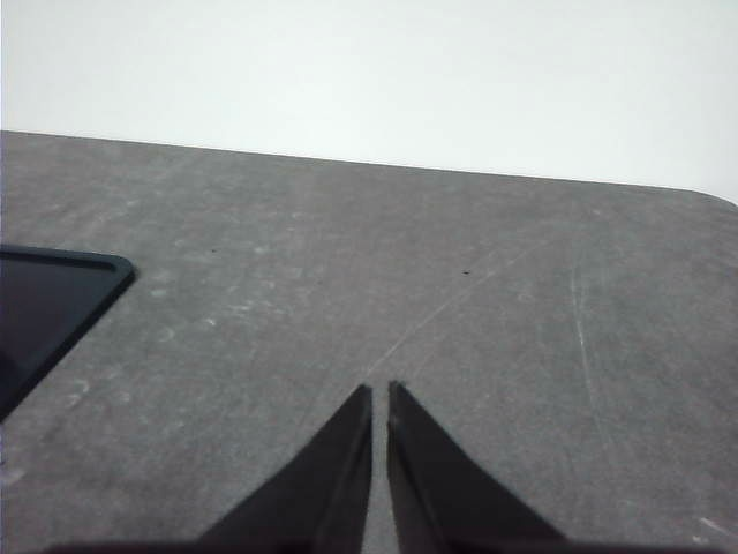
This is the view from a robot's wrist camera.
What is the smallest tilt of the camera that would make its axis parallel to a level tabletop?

30°

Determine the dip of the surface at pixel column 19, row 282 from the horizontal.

1°

